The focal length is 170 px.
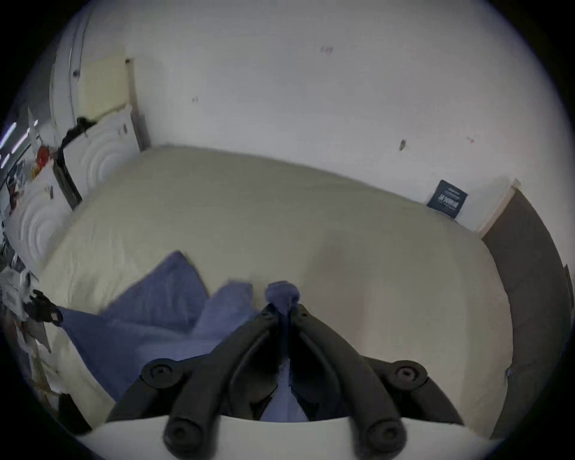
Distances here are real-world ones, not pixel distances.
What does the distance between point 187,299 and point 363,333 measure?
1.066 ft

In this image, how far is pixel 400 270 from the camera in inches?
13.29

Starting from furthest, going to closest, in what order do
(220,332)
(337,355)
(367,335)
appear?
1. (367,335)
2. (220,332)
3. (337,355)

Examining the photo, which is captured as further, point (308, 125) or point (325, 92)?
point (308, 125)

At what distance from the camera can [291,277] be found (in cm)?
32.0

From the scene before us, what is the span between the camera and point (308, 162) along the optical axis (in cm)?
68.4

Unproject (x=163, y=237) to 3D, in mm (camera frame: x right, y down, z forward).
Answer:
(-316, 18, 357)

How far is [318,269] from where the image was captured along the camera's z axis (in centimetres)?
33.6

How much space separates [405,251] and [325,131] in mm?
503

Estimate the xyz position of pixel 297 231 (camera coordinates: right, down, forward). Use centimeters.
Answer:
(2.3, 0.2, 40.3)

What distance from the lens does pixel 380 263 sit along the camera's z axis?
0.351 metres

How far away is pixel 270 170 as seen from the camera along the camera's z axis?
2.004ft

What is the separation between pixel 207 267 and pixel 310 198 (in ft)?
1.112

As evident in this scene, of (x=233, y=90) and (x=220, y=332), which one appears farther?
(x=233, y=90)

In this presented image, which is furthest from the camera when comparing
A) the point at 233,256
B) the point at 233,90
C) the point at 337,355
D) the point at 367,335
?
the point at 233,90

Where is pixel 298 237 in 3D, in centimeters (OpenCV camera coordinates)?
(2.5, 1.6, 39.1)

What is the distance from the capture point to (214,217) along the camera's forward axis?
0.418m

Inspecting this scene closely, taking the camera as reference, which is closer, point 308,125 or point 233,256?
point 233,256

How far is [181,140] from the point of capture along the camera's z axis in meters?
0.819

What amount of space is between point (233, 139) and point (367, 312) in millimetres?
854

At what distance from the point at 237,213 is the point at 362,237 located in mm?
329

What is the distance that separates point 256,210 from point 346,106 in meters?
0.488

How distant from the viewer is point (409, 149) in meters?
0.486
